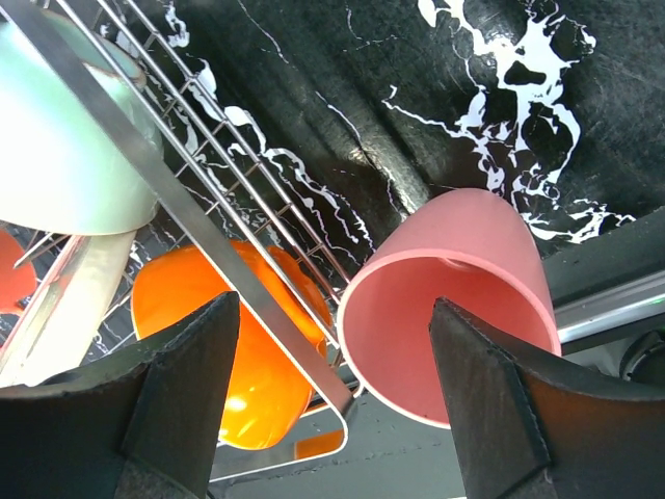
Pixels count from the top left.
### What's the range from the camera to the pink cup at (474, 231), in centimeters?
Roughly 14.1 cm.

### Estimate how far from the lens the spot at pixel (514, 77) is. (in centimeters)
Roughly 18.9 cm.

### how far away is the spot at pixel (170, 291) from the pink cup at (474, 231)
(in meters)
Roughly 0.129 m.

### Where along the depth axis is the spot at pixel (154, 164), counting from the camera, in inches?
Roughly 6.1 in.

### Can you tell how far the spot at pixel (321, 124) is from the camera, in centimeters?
Roughly 23.5 cm.

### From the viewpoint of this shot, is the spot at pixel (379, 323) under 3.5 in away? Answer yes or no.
No.

